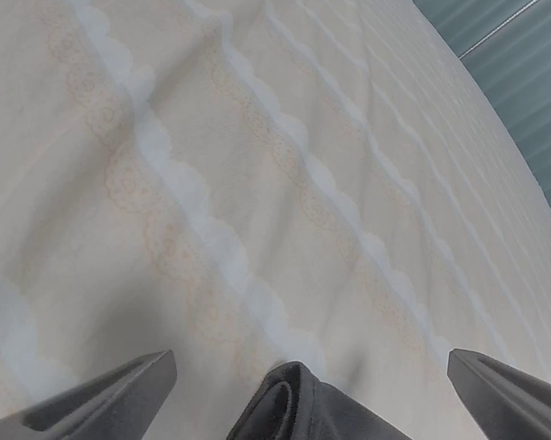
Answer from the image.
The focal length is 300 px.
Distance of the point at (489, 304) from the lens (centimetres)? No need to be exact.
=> Roughly 23 centimetres
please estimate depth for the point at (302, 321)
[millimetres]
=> Roughly 123 millimetres
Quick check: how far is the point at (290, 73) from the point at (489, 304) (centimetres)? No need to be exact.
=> Roughly 26 centimetres
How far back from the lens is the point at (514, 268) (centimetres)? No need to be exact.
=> Roughly 30 centimetres
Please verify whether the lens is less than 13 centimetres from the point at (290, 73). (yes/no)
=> No
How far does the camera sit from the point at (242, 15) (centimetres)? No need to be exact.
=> Roughly 19 centimetres
